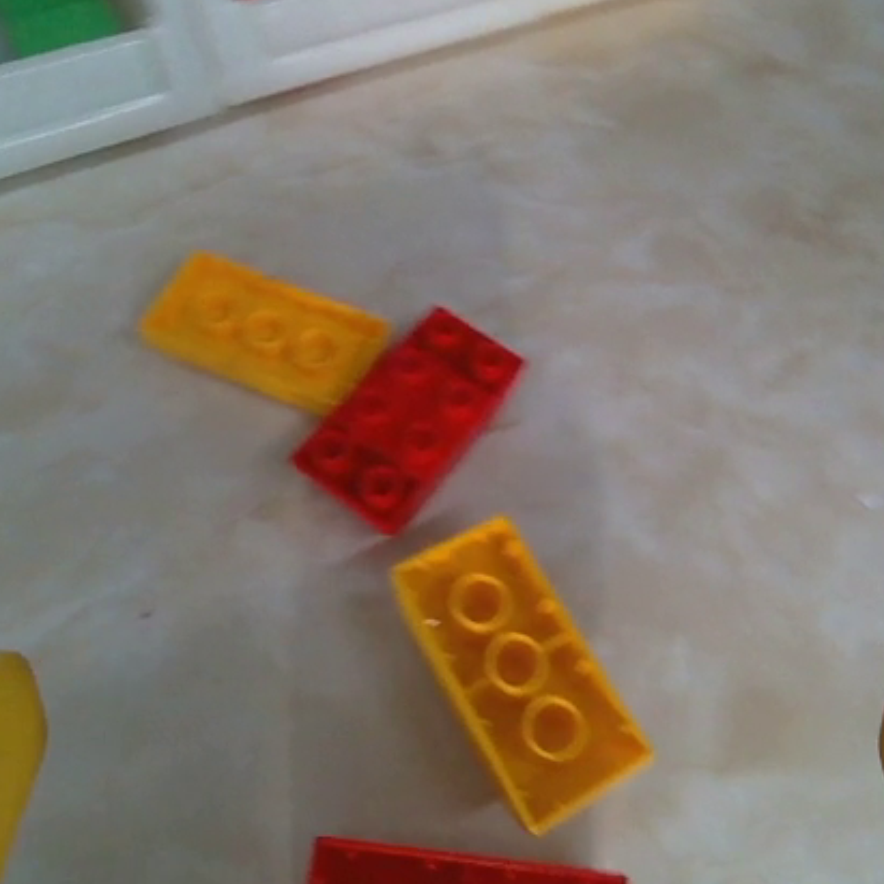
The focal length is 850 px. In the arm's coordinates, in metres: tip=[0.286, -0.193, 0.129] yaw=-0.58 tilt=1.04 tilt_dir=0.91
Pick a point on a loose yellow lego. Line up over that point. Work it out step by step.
Loose yellow lego: at (519, 669)
Going straight down, the gripper lands at: (395, 826)
Error right in the image ≈ 0.025 m
Error up in the image ≈ 0.031 m
Image right, in the arm's axes = (cos(yaw), sin(yaw)) = (cos(-0.58), sin(-0.58)) = (0.836, -0.548)
Image up, in the arm's axes = (-sin(yaw), cos(yaw)) = (0.548, 0.836)
Move = error right × image right + error up × image up = 0.025 × (0.836, -0.548) + 0.031 × (0.548, 0.836) = (0.038, 0.012) m
New position = tip + move = (0.286, -0.193) + (0.038, 0.012) = (0.324, -0.181) m
Length of the move = √(0.038² + 0.012²) = 0.040 m
Lined up before moving (within 0.02 m)? 0.040 ≥ 0.02, so no
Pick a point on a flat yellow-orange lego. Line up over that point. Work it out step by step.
Flat yellow-orange lego: at (261, 330)
Going straight down, the gripper lands at: (395, 826)
Error right in the image ≈ -0.045 m
Error up in the image ≈ 0.126 m
Image right, in the arm's axes = (cos(yaw), sin(yaw)) = (cos(-0.58), sin(-0.58)) = (0.836, -0.548)
Image up, in the arm's axes = (-sin(yaw), cos(yaw)) = (0.548, 0.836)
Move = error right × image right + error up × image up = -0.045 × (0.836, -0.548) + 0.126 × (0.548, 0.836) = (0.031, 0.130) m
New position = tip + move = (0.286, -0.193) + (0.031, 0.130) = (0.317, -0.063) m
Length of the move = √(0.031² + 0.130²) = 0.134 m
Lined up before moving (within 0.02 m)? 0.134 ≥ 0.02, so no
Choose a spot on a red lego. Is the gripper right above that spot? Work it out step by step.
Red lego: at (407, 416)
Going straight down, the gripper lands at: (395, 826)
Error right in the image ≈ -0.003 m
Error up in the image ≈ 0.094 m
Image right, in the arm's axes = (cos(yaw), sin(yaw)) = (cos(-0.58), sin(-0.58)) = (0.836, -0.548)
Image up, in the arm's axes = (-sin(yaw), cos(yaw)) = (0.548, 0.836)
Move = error right × image right + error up × image up = -0.003 × (0.836, -0.548) + 0.094 × (0.548, 0.836) = (0.049, 0.080) m
New position = tip + move = (0.286, -0.193) + (0.049, 0.080) = (0.335, -0.113) m
Length of the move = √(0.049² + 0.080²) = 0.094 m
Lined up (within 0.02 m)? 0.094 ≥ 0.02, so no
